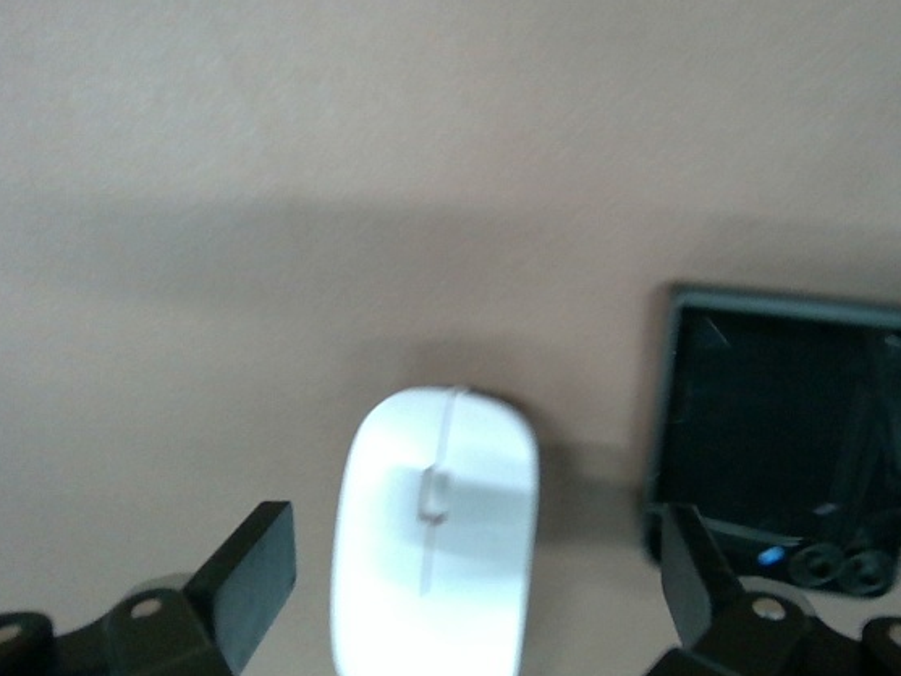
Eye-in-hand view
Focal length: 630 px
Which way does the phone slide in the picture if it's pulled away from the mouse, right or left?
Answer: right
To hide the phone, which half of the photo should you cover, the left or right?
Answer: right
